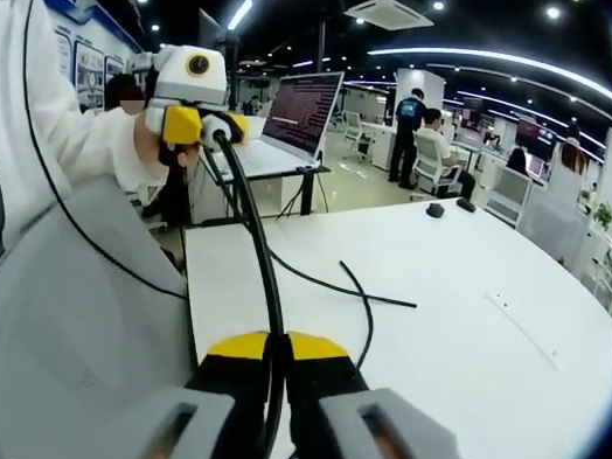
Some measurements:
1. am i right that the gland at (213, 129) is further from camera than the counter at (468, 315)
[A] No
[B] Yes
[A] No
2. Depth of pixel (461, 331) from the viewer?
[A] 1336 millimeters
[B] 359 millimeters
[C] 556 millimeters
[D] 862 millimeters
[B] 359 millimeters
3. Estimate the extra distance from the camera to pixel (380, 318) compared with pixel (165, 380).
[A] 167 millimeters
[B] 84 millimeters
[A] 167 millimeters
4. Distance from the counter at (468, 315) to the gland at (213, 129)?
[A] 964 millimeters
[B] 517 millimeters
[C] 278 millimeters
[B] 517 millimeters
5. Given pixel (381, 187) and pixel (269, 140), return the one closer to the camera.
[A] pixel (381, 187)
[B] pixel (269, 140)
[B] pixel (269, 140)
